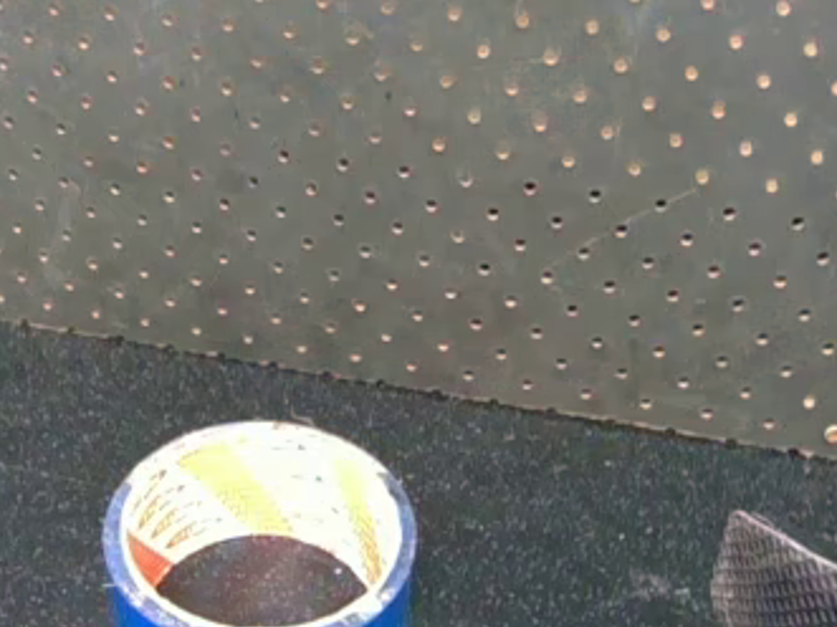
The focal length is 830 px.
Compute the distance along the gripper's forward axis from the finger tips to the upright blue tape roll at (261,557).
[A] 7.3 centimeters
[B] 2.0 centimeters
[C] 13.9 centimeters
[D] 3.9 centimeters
C
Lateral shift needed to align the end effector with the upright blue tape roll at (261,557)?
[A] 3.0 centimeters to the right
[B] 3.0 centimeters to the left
B
